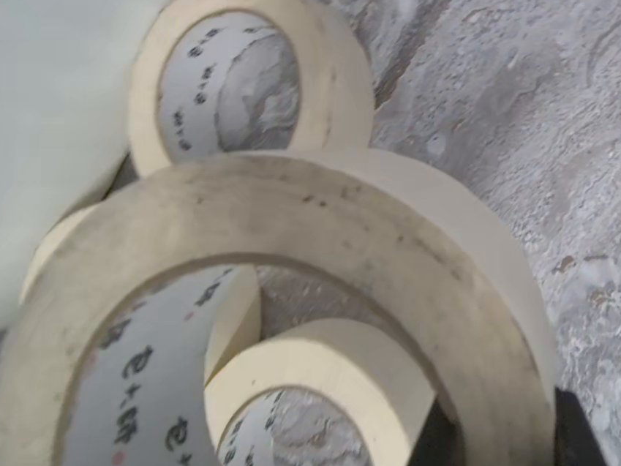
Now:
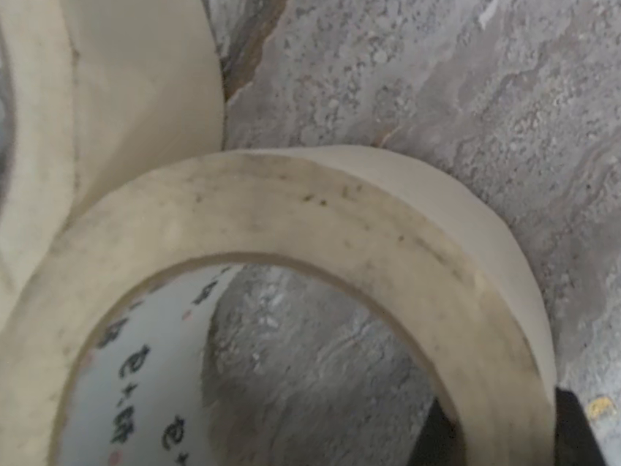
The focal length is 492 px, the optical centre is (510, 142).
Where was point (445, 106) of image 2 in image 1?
[490, 109]
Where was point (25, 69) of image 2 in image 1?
[310, 82]
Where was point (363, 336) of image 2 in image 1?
hidden
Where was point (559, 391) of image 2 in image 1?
on the gripper
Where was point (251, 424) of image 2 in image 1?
hidden
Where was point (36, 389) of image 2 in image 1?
moved
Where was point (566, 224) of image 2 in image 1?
[549, 165]
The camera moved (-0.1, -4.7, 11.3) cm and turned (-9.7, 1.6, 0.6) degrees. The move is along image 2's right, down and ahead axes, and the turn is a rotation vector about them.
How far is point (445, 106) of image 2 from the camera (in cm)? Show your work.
In image 1: (490, 109)
Lens distortion: small
Without the rotation = (490, 109) rotated by (9.7, -1.6, -0.6) degrees = (475, 24)
Parallax in y = 24 - 106 = -82 px
Pixels from centre = 24 - 142 = -118 px
Depth = (focal length * move down - pixels from centre * move ahead) / parallax = (492 * (-4.7) - (-118) * 11.3) / (-82) = (-2312.4 - (-1333.4)) / (-82) = -979 / (-82) = 11.9 cm
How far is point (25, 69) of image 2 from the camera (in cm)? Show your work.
In image 1: (310, 82)
Lens distortion: small
Without the rotation = (310, 82) rotated by (9.7, -1.6, -0.6) degrees = (285, -4)
Parallax in x = 285 - 25 = 260 px
Pixels from centre = 285 - 510 = -225 px
Depth = (focal length * move right - pixels from centre * move ahead) / parallax = (492 * (-0.1) - (-225) * 11.3) / 260 = (-49.2 - (-2542.5)) / 260 = 2493.3 / 260 = 9.6 cm
